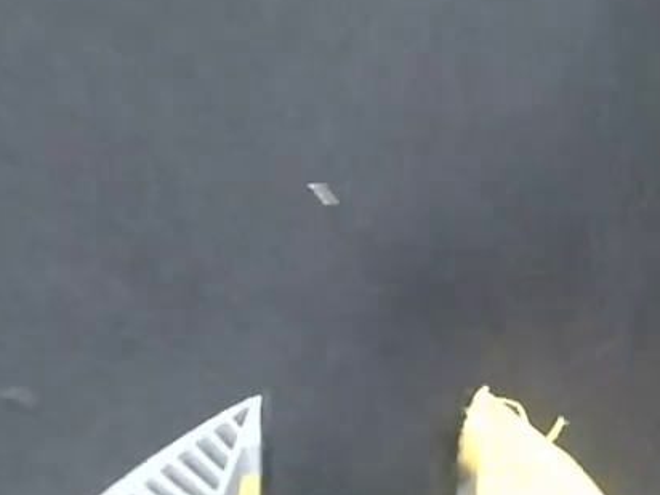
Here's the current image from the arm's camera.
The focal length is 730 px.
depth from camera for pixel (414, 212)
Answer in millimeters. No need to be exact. 173 millimeters
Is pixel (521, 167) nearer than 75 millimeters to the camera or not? nope
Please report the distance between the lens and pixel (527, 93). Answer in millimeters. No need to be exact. 169 millimeters
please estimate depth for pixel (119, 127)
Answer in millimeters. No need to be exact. 160 millimeters
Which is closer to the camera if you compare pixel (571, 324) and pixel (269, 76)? pixel (269, 76)
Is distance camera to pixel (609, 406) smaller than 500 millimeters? yep
